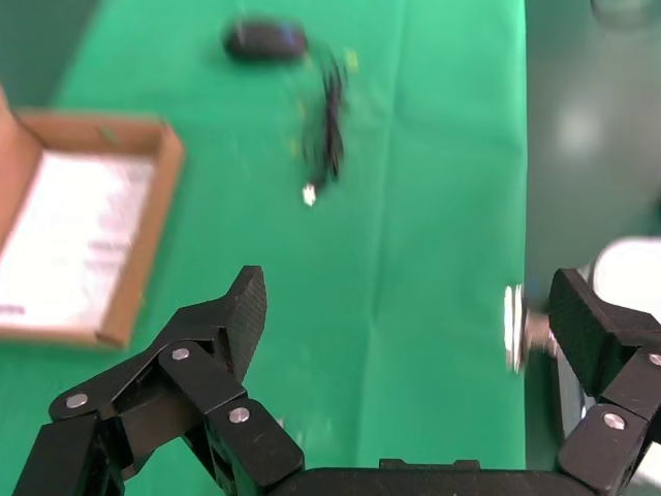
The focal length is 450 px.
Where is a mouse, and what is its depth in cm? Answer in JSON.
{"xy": [264, 41], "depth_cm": 54.1}
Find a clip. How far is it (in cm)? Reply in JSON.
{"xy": [517, 329], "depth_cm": 42.9}
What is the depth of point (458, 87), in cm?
53.6
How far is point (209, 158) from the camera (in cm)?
50.6
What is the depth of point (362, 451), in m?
0.39
